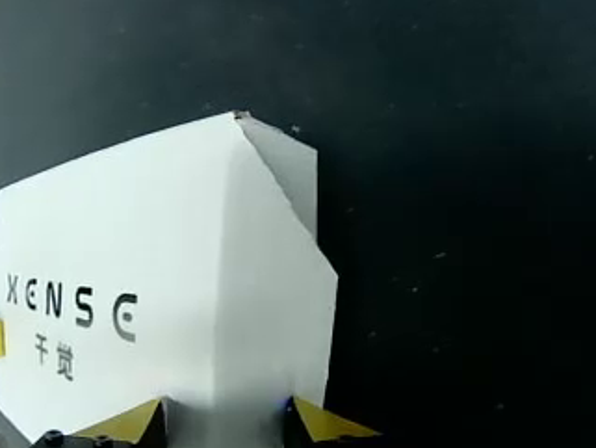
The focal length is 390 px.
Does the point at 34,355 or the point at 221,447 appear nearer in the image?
the point at 221,447

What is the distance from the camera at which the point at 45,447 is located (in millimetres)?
61

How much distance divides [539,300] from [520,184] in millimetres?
32

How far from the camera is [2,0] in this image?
0.390 meters

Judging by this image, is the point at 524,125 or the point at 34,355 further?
the point at 34,355

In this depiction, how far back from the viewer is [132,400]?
10.7 centimetres

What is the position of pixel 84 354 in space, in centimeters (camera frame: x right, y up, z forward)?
(-7.7, -4.7, 12.2)

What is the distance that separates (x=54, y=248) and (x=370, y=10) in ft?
0.508

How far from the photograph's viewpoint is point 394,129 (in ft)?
0.390

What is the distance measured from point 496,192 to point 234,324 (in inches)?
3.22

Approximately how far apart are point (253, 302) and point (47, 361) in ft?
0.368

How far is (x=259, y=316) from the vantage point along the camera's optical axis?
0.330ft

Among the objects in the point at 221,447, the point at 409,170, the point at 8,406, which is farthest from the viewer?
the point at 8,406

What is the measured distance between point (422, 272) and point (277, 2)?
118 millimetres

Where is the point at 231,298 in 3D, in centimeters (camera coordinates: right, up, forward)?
(-1.7, -1.9, 9.6)

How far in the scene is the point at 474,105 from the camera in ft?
0.351

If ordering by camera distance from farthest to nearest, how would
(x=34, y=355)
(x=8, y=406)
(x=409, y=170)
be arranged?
(x=8, y=406) → (x=34, y=355) → (x=409, y=170)

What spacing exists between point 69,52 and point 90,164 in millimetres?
169

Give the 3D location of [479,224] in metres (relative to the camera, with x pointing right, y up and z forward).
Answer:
(0.053, 0.001, 0.104)

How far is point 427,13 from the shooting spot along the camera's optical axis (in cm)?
11.5

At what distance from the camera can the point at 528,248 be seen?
0.097m

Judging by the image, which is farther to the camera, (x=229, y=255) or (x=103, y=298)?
(x=103, y=298)

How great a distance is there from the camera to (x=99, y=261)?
121 millimetres
